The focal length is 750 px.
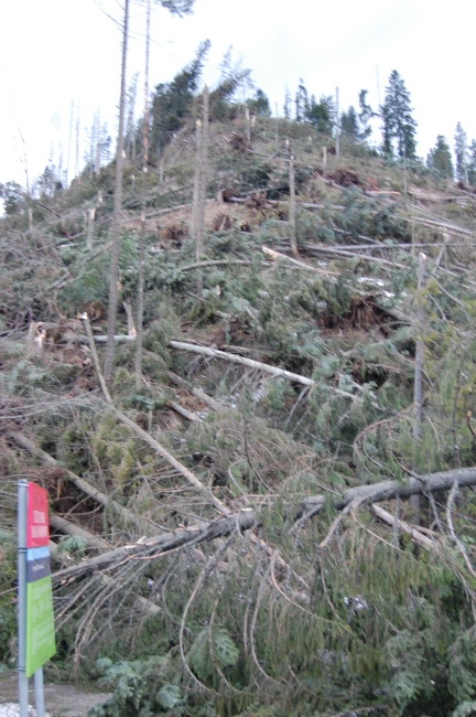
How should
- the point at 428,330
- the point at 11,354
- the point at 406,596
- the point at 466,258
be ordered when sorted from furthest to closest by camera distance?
the point at 466,258
the point at 11,354
the point at 428,330
the point at 406,596

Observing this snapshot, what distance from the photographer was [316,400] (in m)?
8.59

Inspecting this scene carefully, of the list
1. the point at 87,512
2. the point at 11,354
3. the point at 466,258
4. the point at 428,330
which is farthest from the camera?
the point at 466,258

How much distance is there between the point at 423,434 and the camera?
545 centimetres

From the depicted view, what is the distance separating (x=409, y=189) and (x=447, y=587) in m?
20.7

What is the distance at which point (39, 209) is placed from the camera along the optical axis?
19.7 metres

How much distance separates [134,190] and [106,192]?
3.24ft

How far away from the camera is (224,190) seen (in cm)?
2002

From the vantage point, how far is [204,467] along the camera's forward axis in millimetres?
8336

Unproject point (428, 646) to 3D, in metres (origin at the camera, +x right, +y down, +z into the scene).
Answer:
(1.14, 1.72, 4.50)

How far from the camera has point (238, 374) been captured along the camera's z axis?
10328mm

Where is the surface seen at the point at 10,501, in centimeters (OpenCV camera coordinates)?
(-237, 149, 784)

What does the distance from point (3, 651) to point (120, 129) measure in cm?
749

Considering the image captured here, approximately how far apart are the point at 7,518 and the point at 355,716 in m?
4.53

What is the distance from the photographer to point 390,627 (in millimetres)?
4633

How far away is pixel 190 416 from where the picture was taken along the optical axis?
30.9ft

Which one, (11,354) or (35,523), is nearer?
(35,523)

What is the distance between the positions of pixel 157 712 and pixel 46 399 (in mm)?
4631

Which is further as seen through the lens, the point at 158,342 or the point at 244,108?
the point at 244,108

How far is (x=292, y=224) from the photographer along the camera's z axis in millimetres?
15156

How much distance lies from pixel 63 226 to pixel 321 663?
14.2 m

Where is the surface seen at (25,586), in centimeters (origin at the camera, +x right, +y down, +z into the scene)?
(-93, 100, 329)

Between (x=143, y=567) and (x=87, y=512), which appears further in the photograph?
(x=87, y=512)
